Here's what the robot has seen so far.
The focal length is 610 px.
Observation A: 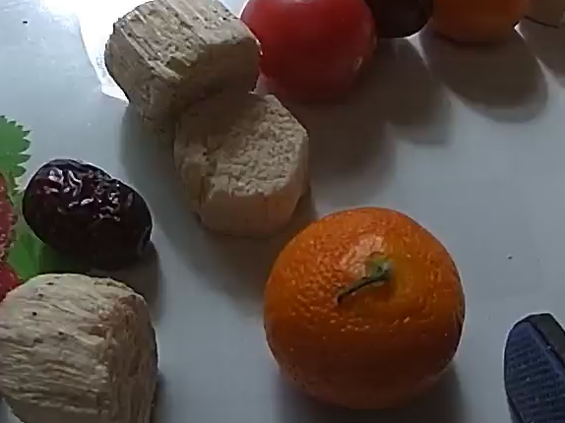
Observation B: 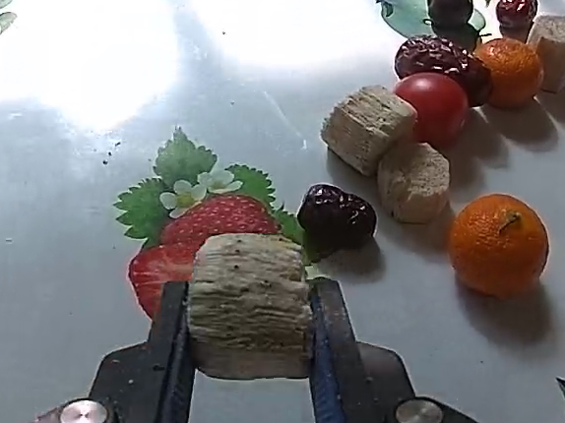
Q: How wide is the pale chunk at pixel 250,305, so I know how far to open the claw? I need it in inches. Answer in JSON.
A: {"answer_in": 0.8}
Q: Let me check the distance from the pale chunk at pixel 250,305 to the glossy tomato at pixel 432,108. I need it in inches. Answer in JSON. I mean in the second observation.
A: {"answer_in": 6.0}
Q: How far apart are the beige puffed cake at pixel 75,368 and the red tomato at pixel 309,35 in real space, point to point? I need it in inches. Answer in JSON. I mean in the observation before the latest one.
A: {"answer_in": 3.3}
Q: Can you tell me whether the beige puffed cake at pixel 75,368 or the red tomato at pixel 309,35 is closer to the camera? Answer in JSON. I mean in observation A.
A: {"answer": "beige puffed cake"}
